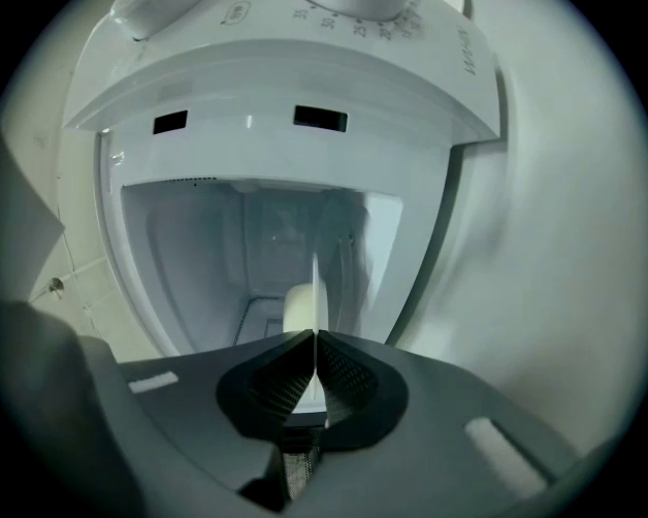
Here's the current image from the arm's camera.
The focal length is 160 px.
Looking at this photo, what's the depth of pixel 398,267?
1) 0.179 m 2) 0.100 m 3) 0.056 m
2
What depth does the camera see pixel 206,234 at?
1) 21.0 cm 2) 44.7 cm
1
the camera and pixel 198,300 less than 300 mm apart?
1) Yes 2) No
1
